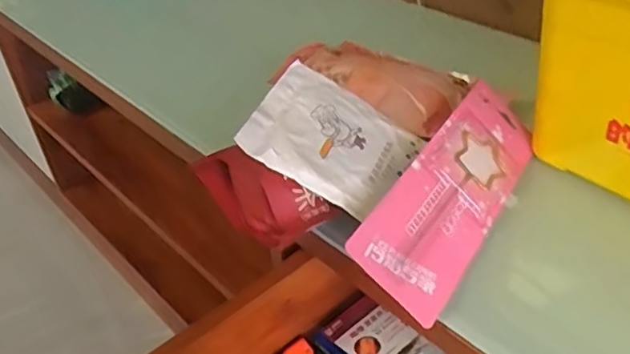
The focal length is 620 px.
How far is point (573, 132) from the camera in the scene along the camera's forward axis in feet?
1.67

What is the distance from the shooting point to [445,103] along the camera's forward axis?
1.876 feet

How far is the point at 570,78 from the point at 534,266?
219 millimetres

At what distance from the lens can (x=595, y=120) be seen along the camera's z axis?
488 millimetres

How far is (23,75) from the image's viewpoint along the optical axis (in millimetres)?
1274

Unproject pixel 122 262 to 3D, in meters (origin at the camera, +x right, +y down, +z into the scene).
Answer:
(-0.385, 0.171, 1.231)

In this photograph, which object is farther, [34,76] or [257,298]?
[34,76]

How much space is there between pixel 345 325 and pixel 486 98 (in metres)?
0.25

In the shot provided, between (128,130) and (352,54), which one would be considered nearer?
(352,54)

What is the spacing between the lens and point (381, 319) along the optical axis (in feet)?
1.92

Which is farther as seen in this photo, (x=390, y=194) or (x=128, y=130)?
(x=128, y=130)

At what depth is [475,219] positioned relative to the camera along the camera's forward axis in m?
0.48

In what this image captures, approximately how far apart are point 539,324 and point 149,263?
0.85 m

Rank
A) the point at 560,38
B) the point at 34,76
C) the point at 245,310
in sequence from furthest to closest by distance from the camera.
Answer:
the point at 34,76 > the point at 245,310 > the point at 560,38

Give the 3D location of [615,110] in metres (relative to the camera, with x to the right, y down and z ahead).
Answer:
(0.226, -0.050, 0.465)

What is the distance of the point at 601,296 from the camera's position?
606 mm

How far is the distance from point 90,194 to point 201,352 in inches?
38.11

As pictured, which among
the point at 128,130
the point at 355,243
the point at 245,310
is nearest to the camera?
the point at 355,243

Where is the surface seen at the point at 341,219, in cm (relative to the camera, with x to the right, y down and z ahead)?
(2.1, 3.3, 47.8)

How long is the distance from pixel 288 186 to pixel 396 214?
82 millimetres

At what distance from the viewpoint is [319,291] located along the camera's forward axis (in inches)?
22.99

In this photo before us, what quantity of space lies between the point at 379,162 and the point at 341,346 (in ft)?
0.61

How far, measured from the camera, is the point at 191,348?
49.2 cm
